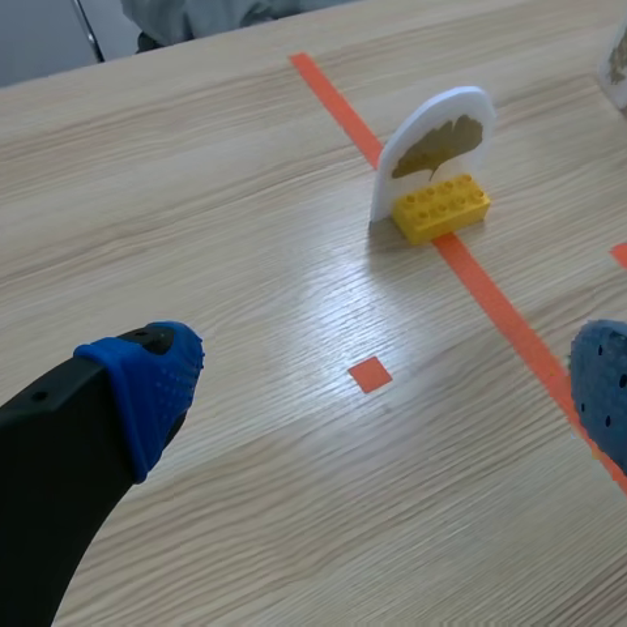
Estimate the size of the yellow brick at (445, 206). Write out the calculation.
True size ≈ 6.8 cm
Endpoints: (397, 225), (484, 192)
Apparent size = sqrt((484 - 397)^2 + (225 - 192)^2) = 93 px
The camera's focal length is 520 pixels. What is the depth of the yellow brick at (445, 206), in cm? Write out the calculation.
Depth = focal length * true size / apparent size = 520 * 6.8 / 93 = 38.0 cm
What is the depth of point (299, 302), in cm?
34.4
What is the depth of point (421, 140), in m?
0.33
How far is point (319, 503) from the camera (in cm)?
28.1
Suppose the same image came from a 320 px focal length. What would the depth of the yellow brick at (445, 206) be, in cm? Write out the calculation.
Depth = focal length * true size / apparent size = 320 * 6.8 / 93 = 23.4 cm
